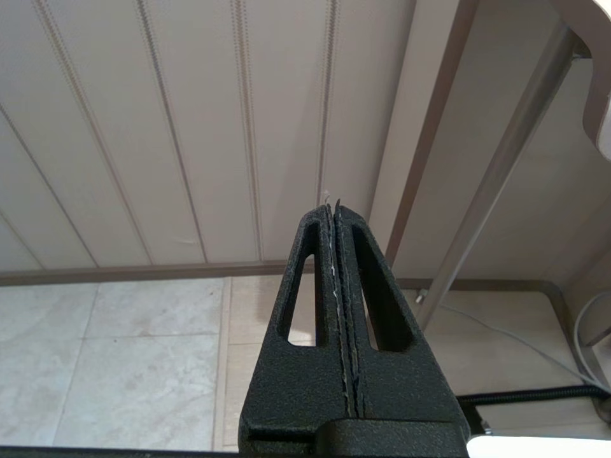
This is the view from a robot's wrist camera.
### Looking at this photo, what's the depth of the spot at [143, 256]?
95.4 centimeters

### whats closer to the camera the spot at [294, 162] or the spot at [41, 315]
The spot at [294, 162]

### What depth would a depth sensor at the camera report for the spot at [280, 150]?
73.5 centimeters

